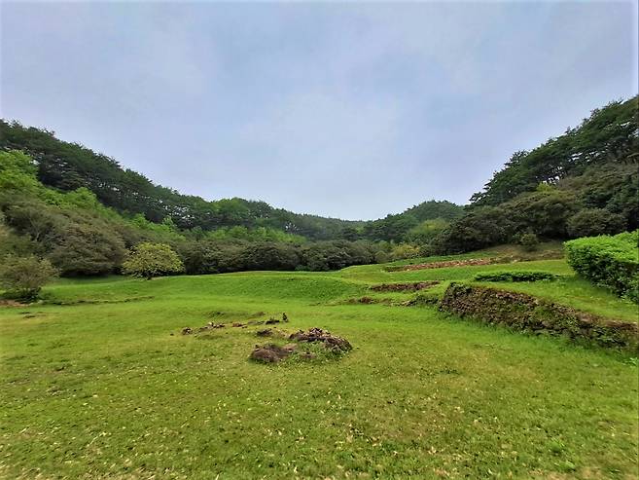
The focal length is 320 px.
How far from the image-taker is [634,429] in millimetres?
5549

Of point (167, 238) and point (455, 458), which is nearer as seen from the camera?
point (455, 458)

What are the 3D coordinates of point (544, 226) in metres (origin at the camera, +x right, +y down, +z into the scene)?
(26.49, -1.57, 37.36)

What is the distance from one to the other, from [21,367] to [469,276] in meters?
24.6

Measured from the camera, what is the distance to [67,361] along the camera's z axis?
10.5m

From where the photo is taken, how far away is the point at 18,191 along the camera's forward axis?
47.9 meters

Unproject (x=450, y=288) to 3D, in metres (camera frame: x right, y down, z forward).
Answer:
(6.72, 2.50, 16.20)

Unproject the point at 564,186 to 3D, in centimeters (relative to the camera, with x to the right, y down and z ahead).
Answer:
(3572, -775, 4619)

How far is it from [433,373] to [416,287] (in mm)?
13453

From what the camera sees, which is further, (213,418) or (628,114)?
(628,114)

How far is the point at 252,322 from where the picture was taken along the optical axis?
53.1 feet

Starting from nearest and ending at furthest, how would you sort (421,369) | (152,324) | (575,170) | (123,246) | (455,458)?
(455,458)
(421,369)
(152,324)
(123,246)
(575,170)

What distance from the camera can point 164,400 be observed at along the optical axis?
737 centimetres

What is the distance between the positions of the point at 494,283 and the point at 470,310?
213 centimetres

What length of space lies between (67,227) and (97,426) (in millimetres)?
44702

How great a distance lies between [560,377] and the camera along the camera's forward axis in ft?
25.6

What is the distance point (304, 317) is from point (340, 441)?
38.3ft

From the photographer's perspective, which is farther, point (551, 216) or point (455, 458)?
point (551, 216)

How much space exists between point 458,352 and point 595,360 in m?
3.40

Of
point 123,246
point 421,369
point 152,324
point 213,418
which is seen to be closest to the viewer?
point 213,418

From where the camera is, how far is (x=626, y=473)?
4.58 m

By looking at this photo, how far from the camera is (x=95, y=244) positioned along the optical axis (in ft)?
133

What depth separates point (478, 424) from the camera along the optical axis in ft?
19.7
